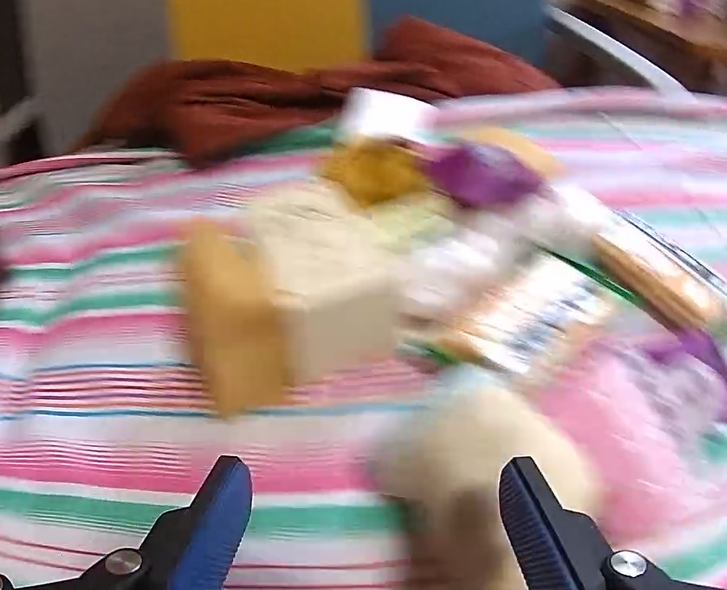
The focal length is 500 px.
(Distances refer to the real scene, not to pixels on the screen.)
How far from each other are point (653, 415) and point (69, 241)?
0.40 meters

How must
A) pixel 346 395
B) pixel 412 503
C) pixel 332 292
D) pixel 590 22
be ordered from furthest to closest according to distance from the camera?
pixel 590 22 → pixel 346 395 → pixel 332 292 → pixel 412 503

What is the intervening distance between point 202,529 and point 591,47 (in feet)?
2.98

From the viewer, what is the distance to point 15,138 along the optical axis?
2.837 ft

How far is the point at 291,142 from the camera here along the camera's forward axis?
16.00 inches

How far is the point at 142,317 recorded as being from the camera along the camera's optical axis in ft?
0.87

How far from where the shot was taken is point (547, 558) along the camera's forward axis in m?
0.08

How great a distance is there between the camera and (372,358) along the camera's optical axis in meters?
0.23

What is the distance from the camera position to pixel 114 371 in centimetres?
23.4

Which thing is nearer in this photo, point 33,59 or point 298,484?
point 298,484

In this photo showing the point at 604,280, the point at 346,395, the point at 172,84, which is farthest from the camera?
the point at 172,84

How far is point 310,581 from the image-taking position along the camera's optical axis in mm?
152

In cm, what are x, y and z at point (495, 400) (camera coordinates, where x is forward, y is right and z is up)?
(15.6, 4.4, -3.4)

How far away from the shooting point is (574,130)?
0.41m

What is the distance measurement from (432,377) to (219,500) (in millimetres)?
140

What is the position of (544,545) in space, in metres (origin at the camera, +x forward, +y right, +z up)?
(0.080, 0.034, -0.047)

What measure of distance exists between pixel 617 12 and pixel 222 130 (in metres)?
1.01

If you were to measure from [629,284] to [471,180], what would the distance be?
0.11 meters

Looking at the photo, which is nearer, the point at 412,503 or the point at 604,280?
the point at 412,503

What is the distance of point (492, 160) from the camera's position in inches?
9.99

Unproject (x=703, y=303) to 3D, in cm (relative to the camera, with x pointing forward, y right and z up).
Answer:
(21.9, 18.1, -0.1)

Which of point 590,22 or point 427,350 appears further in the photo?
point 590,22

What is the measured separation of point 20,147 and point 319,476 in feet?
3.73
